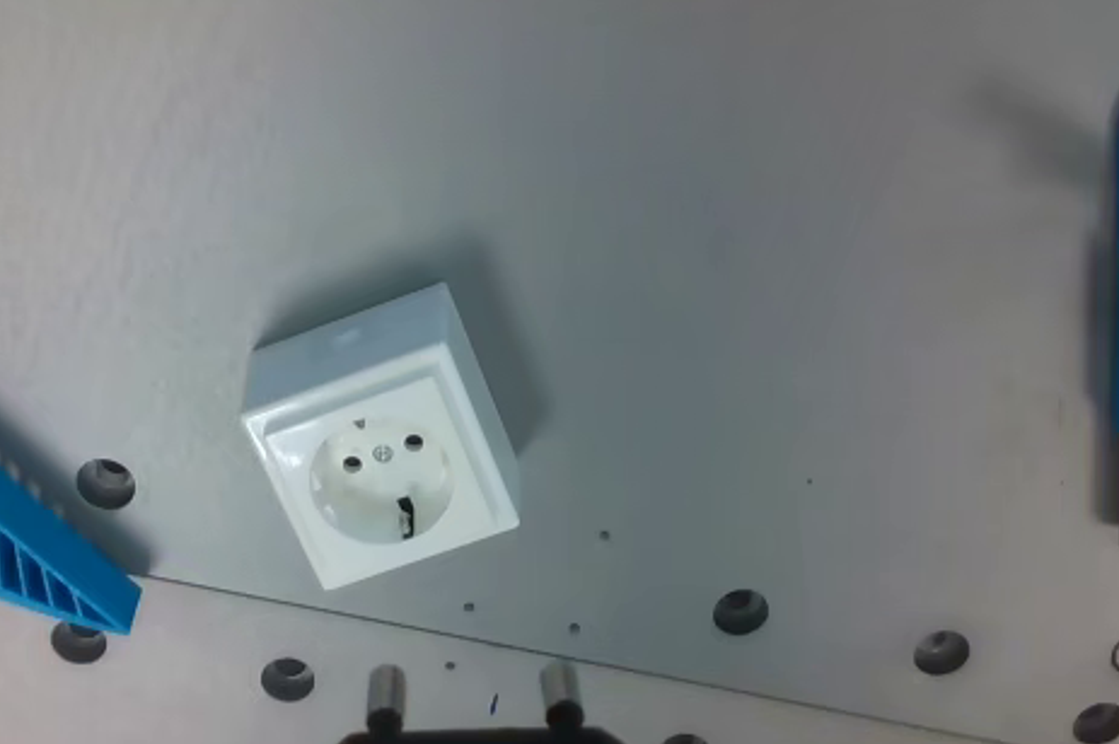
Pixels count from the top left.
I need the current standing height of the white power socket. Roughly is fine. 5cm
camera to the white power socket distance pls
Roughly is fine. 41cm
